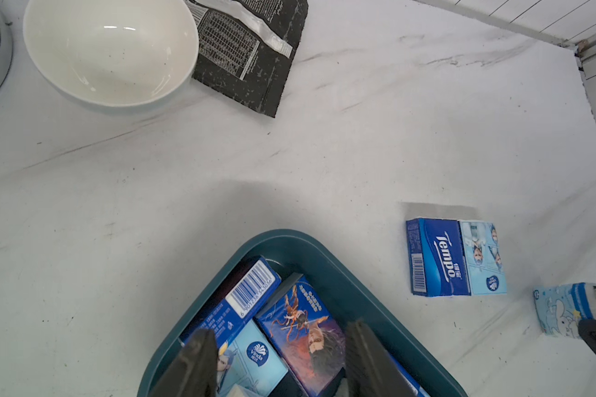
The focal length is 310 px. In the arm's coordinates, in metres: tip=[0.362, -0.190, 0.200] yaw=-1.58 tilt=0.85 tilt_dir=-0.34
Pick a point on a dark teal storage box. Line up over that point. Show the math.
Dark teal storage box: pixel (294, 241)
Where the gripper would land: (207, 303)
Gap right in the image ≈ 0.062 m
Gap up in the image ≈ 0.040 m
Image right, in the arm's axes = (cos(yaw), sin(yaw)) = (cos(-1.58), sin(-1.58)) = (-0.009, -1.000)
Image up, in the arm's axes = (-sin(yaw), cos(yaw)) = (1.000, -0.009)
Move = gap right × image right + gap up × image up = 0.062 × (-0.009, -1.000) + 0.040 × (1.000, -0.009) = (0.039, -0.062) m
New position = tip + move = (0.362, -0.190) + (0.039, -0.062) = (0.401, -0.252) m
Length of the move = √(0.039² + (-0.062)²) = 0.073 m
Lined up before moving (within 0.02 m)? 0.073 ≥ 0.02, so no
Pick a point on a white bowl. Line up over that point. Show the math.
White bowl: pixel (109, 35)
Where the gripper would land: (207, 303)
Gap right in the image ≈ -0.093 m
Gap up in the image ≈ 0.205 m
Image right, in the arm's axes = (cos(yaw), sin(yaw)) = (cos(-1.58), sin(-1.58)) = (-0.009, -1.000)
Image up, in the arm's axes = (-sin(yaw), cos(yaw)) = (1.000, -0.009)
Move = gap right × image right + gap up × image up = -0.093 × (-0.009, -1.000) + 0.205 × (1.000, -0.009) = (0.206, 0.091) m
New position = tip + move = (0.362, -0.190) + (0.206, 0.091) = (0.568, -0.099) m
Length of the move = √(0.206² + 0.091²) = 0.225 m
Lined up before moving (within 0.02 m)? 0.225 ≥ 0.02, so no
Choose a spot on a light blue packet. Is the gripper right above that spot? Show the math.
Light blue packet: pixel (565, 308)
Where the gripper would land: (207, 303)
Gap right in the image ≈ 0.392 m
Gap up in the image ≈ -0.018 m
Image right, in the arm's axes = (cos(yaw), sin(yaw)) = (cos(-1.58), sin(-1.58)) = (-0.009, -1.000)
Image up, in the arm's axes = (-sin(yaw), cos(yaw)) = (1.000, -0.009)
Move = gap right × image right + gap up × image up = 0.392 × (-0.009, -1.000) + (-0.018) × (1.000, -0.009) = (-0.022, -0.392) m
New position = tip + move = (0.362, -0.190) + (-0.022, -0.392) = (0.340, -0.582) m
Length of the move = √((-0.022)² + (-0.392)²) = 0.393 m
Lined up (within 0.02 m)? 0.393 ≥ 0.02, so no
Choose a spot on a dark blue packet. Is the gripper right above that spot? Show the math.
Dark blue packet: pixel (437, 257)
Where the gripper would land: (207, 303)
Gap right in the image ≈ 0.231 m
Gap up in the image ≈ 0.032 m
Image right, in the arm's axes = (cos(yaw), sin(yaw)) = (cos(-1.58), sin(-1.58)) = (-0.009, -1.000)
Image up, in the arm's axes = (-sin(yaw), cos(yaw)) = (1.000, -0.009)
Move = gap right × image right + gap up × image up = 0.231 × (-0.009, -1.000) + 0.032 × (1.000, -0.009) = (0.030, -0.231) m
New position = tip + move = (0.362, -0.190) + (0.030, -0.231) = (0.392, -0.421) m
Length of the move = √(0.030² + (-0.231)²) = 0.233 m
Lined up (within 0.02 m)? 0.233 ≥ 0.02, so no
